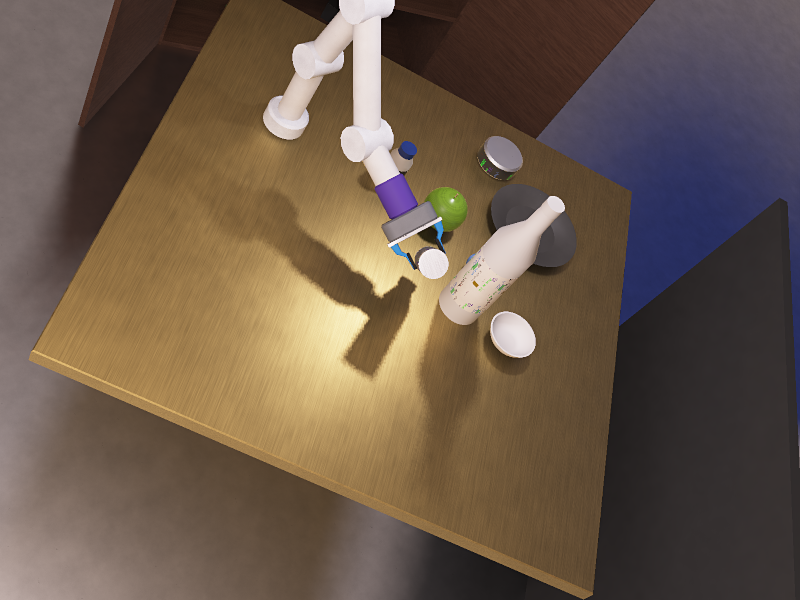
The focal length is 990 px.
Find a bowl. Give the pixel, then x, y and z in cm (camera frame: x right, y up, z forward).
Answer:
(512, 335), at (19.3, -6.1, 169.4)

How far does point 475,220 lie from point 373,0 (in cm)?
49.8

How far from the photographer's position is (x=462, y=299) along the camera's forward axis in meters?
1.613

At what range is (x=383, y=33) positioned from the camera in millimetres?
2999

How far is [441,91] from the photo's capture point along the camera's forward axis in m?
1.948

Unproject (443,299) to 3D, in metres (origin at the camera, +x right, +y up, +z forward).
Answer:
(0.073, 0.001, 1.652)

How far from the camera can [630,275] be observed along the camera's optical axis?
295.7 centimetres

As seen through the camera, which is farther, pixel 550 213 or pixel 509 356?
pixel 509 356

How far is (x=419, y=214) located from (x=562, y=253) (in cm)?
41.0

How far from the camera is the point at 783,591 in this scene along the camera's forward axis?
1493 millimetres

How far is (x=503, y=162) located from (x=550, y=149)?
0.184m

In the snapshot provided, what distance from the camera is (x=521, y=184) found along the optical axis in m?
1.883

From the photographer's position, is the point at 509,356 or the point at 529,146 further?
the point at 529,146

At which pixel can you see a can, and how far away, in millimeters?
(500, 158), 1868 millimeters

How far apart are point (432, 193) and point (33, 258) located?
94.1cm

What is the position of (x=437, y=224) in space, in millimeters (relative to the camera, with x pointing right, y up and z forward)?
(59, 119, 1554)

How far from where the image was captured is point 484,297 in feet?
5.222

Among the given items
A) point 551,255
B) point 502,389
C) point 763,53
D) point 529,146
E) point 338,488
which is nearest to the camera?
point 338,488

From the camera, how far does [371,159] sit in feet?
5.020
